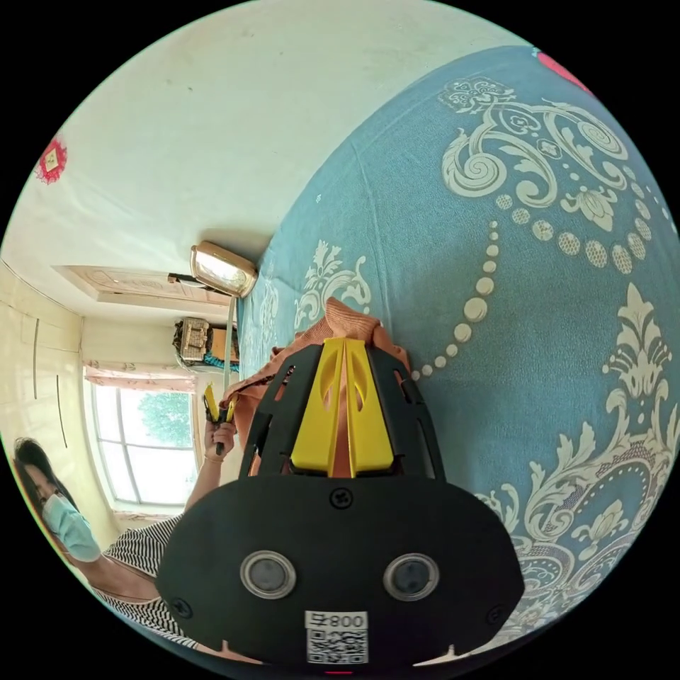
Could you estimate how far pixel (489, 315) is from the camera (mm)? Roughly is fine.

Approximately 152 mm.

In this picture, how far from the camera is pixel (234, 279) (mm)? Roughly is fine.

The camera is 1144 mm from pixel (234, 279).

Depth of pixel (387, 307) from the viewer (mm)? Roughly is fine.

Maybe 263 mm.

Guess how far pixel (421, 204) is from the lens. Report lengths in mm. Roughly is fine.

Estimated at 215 mm.

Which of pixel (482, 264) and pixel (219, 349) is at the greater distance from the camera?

The farther one is pixel (219, 349).

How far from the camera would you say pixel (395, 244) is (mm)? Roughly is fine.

I'd estimate 253 mm.

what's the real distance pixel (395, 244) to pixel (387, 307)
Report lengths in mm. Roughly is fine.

Just about 92 mm.

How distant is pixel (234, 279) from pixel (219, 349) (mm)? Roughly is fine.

2023 mm or so.

